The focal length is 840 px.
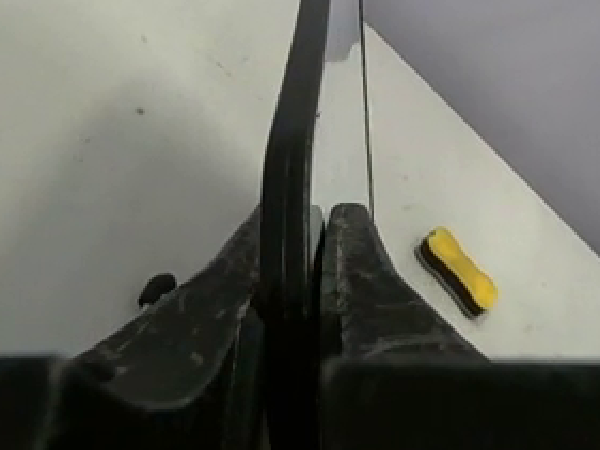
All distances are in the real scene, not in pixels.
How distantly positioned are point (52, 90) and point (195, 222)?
11.4 cm

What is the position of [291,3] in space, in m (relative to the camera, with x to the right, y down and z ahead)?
(-0.008, -0.208, 0.769)

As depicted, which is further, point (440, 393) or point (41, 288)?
point (41, 288)

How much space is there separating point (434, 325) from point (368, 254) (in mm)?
26

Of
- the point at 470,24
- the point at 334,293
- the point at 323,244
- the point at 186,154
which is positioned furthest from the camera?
the point at 470,24

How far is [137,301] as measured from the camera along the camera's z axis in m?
0.44

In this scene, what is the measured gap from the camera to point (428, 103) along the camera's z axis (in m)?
0.84

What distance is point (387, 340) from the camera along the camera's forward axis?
0.09m

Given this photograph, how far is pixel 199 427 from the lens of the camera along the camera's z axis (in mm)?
57

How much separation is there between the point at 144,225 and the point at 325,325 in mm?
398

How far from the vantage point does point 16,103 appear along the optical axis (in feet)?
1.53

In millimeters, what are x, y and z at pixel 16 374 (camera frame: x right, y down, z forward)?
(-12, 6, 36)

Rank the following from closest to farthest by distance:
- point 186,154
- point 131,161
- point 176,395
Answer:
point 176,395, point 131,161, point 186,154

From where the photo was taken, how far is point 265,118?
625mm

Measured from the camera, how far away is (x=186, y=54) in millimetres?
605

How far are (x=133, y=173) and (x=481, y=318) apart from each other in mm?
311

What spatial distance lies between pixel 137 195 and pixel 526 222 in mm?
469

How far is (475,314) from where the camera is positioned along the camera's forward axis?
0.66 m

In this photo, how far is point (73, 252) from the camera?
435 millimetres

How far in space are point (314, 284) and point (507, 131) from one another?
850mm

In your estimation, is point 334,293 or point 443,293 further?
point 443,293

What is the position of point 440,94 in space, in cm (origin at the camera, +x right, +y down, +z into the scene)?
(15.8, -14.6, 92.1)

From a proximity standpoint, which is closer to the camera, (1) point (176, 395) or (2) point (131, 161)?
(1) point (176, 395)
